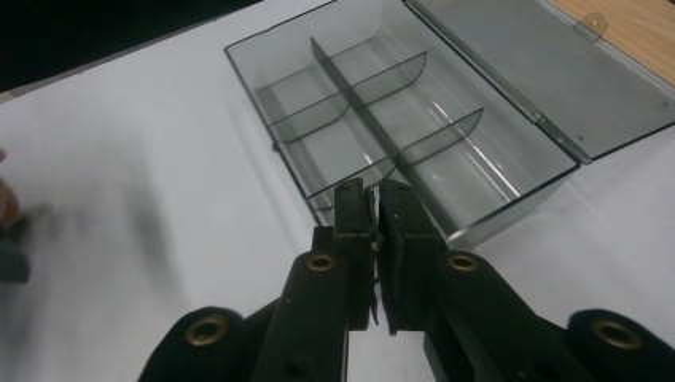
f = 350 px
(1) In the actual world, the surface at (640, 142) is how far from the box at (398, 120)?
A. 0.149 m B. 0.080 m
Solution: A. 0.149 m
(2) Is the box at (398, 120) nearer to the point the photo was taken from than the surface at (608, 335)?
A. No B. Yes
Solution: A. No
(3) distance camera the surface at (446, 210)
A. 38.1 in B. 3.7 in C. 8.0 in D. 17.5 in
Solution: C. 8.0 in
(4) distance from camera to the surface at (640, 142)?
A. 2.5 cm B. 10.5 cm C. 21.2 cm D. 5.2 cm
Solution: C. 21.2 cm
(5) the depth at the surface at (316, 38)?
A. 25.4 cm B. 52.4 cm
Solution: A. 25.4 cm
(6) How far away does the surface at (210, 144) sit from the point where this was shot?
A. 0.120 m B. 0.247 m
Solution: B. 0.247 m
